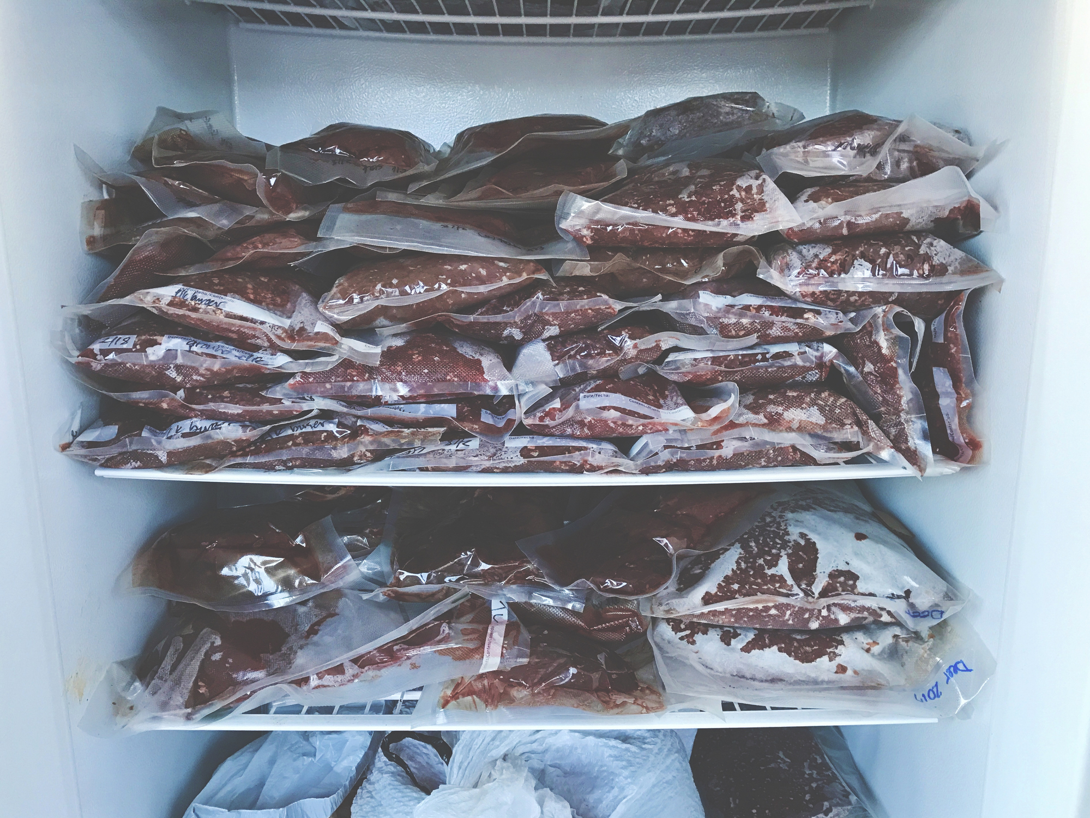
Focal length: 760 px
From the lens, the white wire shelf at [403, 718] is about 62.2 cm away.
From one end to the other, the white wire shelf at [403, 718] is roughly 62.4 cm.
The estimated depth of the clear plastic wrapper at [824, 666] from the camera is 60.4 cm.
